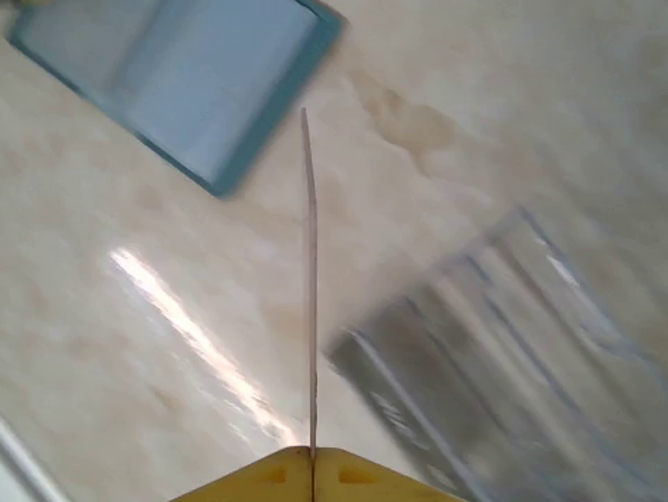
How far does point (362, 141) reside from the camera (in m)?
0.271

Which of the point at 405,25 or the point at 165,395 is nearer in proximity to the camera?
the point at 405,25

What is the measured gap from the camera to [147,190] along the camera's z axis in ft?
0.948

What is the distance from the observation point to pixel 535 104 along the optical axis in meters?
0.259

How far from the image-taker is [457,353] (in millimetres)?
267

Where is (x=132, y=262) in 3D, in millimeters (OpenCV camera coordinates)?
(-109, 6, 291)

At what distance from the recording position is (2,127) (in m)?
0.301

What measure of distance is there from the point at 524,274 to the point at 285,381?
12.9cm

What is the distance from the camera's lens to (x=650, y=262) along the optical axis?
0.253 metres

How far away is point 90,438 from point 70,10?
231 mm

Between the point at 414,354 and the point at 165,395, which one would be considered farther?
the point at 165,395

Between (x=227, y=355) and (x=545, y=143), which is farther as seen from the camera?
(x=227, y=355)

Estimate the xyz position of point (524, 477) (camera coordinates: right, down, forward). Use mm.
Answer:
(92, 109, 264)

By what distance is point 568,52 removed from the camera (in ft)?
0.840

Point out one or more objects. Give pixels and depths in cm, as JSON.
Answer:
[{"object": "holder", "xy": [180, 48], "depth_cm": 27.6}, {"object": "box", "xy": [492, 360], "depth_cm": 26.5}]

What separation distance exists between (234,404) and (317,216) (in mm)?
108

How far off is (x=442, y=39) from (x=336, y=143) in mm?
69

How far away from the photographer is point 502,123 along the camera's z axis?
0.261 meters
